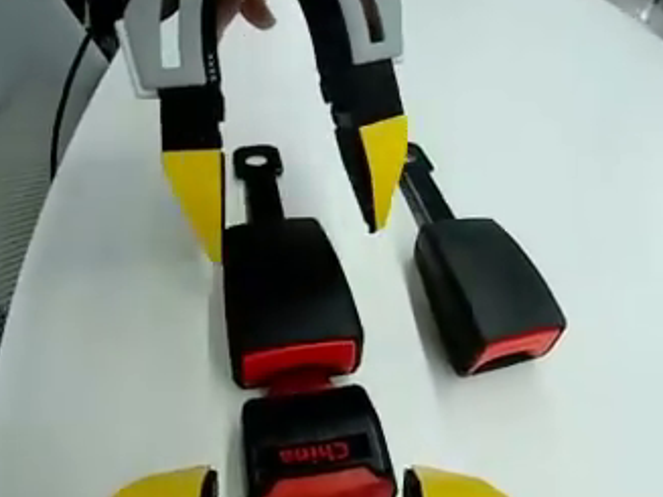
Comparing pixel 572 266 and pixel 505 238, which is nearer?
pixel 505 238

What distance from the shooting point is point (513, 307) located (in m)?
0.173

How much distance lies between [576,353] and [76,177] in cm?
31.9

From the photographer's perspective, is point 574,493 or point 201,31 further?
point 574,493

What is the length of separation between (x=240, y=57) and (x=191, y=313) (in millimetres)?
276

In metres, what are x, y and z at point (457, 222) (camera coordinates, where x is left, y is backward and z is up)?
(-0.063, -0.210, 0.014)

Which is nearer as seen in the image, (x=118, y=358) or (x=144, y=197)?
(x=118, y=358)

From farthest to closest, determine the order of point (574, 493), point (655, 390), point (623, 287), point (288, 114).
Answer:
point (288, 114) > point (623, 287) > point (655, 390) > point (574, 493)

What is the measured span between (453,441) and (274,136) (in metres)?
0.220

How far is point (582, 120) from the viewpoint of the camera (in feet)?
1.191

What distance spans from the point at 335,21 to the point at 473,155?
0.177 metres

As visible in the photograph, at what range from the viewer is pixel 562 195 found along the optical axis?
0.284m

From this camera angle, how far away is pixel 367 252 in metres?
0.226

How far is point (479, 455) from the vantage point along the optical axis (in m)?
0.159

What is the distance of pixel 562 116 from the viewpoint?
35.7 centimetres

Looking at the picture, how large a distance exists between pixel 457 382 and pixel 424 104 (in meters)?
0.222

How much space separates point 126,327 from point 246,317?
0.069m

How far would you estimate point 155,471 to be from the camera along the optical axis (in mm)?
139

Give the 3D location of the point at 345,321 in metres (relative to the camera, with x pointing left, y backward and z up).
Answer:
(-0.005, -0.157, -0.027)

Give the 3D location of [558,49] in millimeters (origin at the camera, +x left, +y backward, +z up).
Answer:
(-311, -483, 275)

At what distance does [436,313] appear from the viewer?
0.189 metres

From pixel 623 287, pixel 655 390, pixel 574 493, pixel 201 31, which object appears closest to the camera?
pixel 201 31

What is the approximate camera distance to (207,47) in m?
0.132
